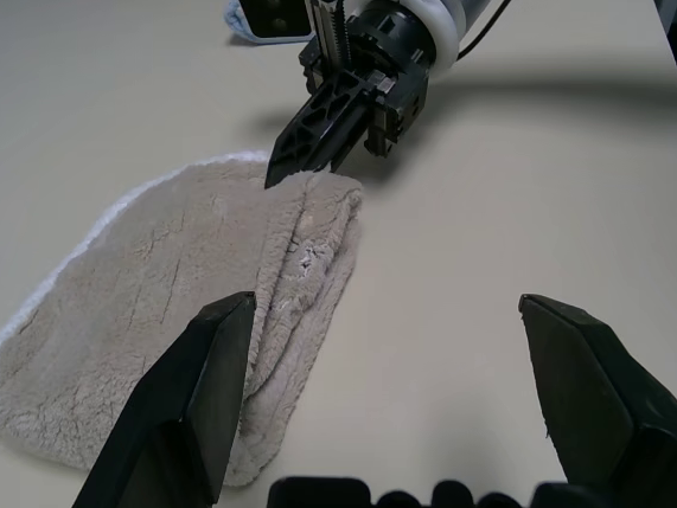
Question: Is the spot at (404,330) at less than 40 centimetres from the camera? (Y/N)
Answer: Y

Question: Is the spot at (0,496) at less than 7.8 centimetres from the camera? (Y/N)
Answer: N

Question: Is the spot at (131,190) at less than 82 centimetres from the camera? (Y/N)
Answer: Y

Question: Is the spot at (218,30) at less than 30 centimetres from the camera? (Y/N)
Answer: N

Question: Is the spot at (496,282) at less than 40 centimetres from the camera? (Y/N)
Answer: Y

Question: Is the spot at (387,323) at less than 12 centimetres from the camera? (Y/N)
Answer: N

